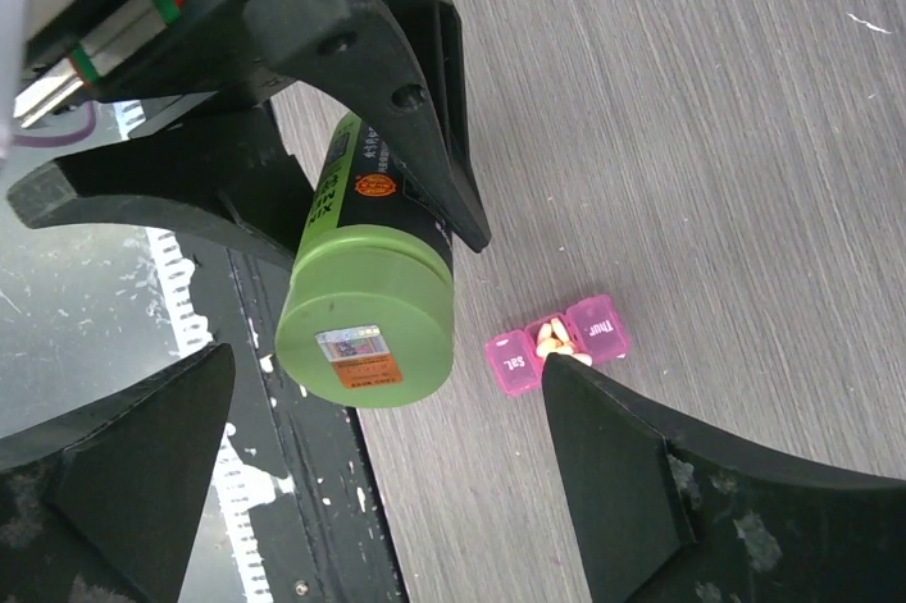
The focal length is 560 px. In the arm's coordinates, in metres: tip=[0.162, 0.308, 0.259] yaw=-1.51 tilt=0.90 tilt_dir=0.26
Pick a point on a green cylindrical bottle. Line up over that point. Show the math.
Green cylindrical bottle: at (365, 328)
Going straight down, the gripper lands at: (384, 359)
Error right in the image ~ -0.003 m
Error up in the image ~ 0.008 m
Image right, in the arm's axes = (cos(yaw), sin(yaw)) = (cos(-1.51), sin(-1.51)) = (0.061, -0.998)
Image up, in the arm's axes = (-sin(yaw), cos(yaw)) = (0.998, 0.061)
Move = error right * image right + error up * image up = -0.003 * (0.061, -0.998) + 0.008 * (0.998, 0.061) = (0.008, 0.003) m
New position = tip + move = (0.162, 0.308) + (0.008, 0.003) = (0.170, 0.311) m
Length of the move = sqrt(0.008**2 + 0.003**2) = 0.009 m
Lined up to begin with (within 0.02 m)? 0.009 < 0.02, so yes
